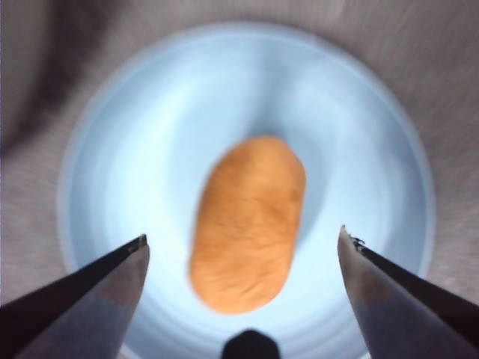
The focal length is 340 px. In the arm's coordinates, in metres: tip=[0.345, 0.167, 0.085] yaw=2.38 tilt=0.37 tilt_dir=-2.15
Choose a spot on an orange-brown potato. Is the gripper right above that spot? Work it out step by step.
Orange-brown potato: pixel (248, 223)
Spot straight below the gripper: (247, 236)
Gap right in the image ≈ 0.001 m
Gap up in the image ≈ 0.006 m
Image right, in the arm's axes = (cos(yaw), sin(yaw)) = (cos(2.38), sin(2.38)) = (-0.724, 0.690)
Image up, in the arm's axes = (-sin(yaw), cos(yaw)) = (-0.690, -0.724)
Move = gap right × image right + gap up × image up = 0.001 × (-0.724, 0.690) + 0.006 × (-0.690, -0.724) = (-0.005, -0.004) m
Target = tip + move = (0.345, 0.167) + (-0.005, -0.004) = (0.340, 0.163) m
Distance to move = √((-0.005)² + (-0.004)²) = 0.006 m
Lined up (within 0.02 m)? 0.006 < 0.02, so yes
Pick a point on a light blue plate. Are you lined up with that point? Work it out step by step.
Light blue plate: pixel (150, 112)
Spot straight below the gripper: (247, 236)
Gap right in the image ≈ -0.059 m
Gap up in the image ≈ 0.063 m
Image right, in the arm's axes = (cos(yaw), sin(yaw)) = (cos(2.38), sin(2.38)) = (-0.724, 0.690)
Image up, in the arm's axes = (-sin(yaw), cos(yaw)) = (-0.690, -0.724)
Move = gap right × image right + gap up × image up = -0.059 × (-0.724, 0.690) + 0.063 × (-0.690, -0.724) = (-0.001, -0.086) m
Target = tip + move = (0.345, 0.167) + (-0.001, -0.086) = (0.344, 0.081) m
Distance to move = √((-0.001)² + (-0.086)²) = 0.086 m
Lined up (within 0.02 m)? 0.086 ≥ 0.02, so no
